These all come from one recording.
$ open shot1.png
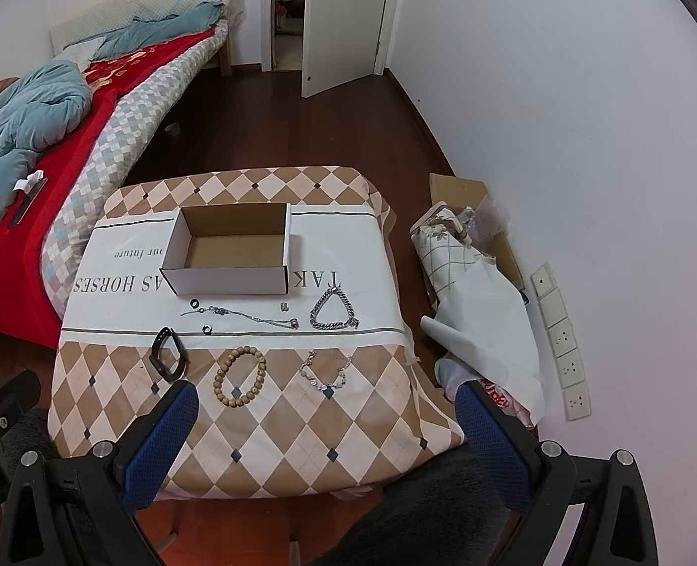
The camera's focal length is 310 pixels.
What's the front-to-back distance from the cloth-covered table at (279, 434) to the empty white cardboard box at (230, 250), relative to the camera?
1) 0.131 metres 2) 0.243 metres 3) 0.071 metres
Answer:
1
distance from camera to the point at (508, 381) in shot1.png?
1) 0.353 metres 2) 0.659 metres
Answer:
2
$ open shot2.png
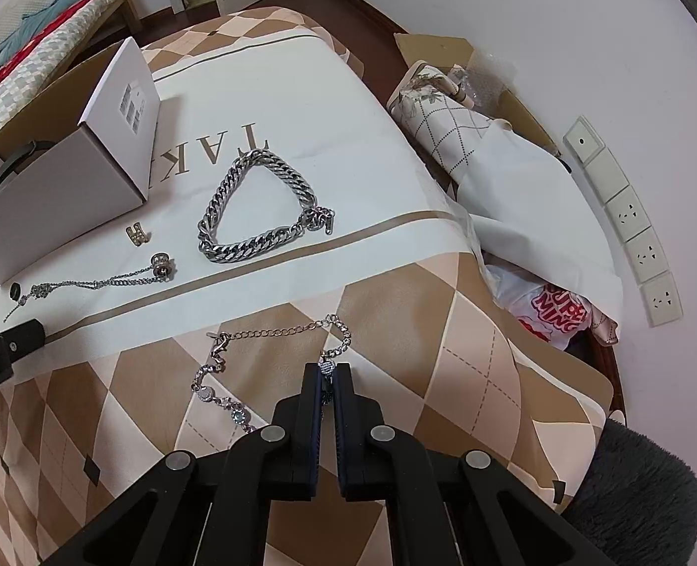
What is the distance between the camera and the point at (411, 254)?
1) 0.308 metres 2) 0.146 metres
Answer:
2
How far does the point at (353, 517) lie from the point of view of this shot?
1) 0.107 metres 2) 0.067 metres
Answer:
1
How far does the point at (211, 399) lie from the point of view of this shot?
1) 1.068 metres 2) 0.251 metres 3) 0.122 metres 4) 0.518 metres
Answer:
3
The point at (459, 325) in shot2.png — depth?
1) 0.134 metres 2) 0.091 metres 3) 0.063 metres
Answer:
1
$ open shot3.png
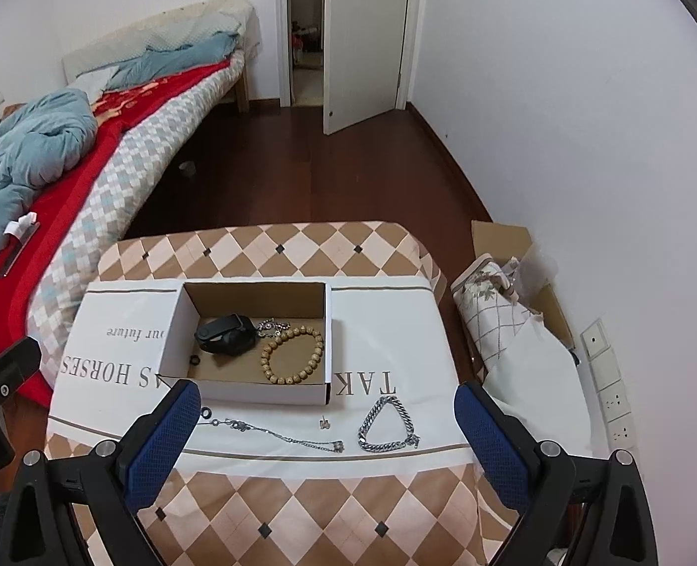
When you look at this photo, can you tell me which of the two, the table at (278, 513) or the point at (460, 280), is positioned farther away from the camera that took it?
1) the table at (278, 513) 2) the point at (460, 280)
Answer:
2
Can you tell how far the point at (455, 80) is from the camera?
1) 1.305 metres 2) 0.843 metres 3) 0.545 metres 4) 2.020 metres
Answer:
1
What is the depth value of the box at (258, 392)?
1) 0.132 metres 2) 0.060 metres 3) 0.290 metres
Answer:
3
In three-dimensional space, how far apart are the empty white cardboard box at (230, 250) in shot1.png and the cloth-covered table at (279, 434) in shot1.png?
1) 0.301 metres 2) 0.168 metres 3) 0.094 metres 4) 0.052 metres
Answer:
1
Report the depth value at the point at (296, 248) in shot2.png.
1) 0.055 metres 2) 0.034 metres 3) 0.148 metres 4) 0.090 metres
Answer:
3
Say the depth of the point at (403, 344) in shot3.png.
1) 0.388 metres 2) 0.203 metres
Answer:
1
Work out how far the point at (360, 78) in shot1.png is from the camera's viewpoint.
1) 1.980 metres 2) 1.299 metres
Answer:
1
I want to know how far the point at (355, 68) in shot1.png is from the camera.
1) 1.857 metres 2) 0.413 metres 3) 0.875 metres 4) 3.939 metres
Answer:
1
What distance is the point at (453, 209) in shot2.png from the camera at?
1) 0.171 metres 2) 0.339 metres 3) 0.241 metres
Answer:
1
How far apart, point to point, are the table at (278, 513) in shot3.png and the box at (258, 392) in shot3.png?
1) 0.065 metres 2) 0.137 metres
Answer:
2
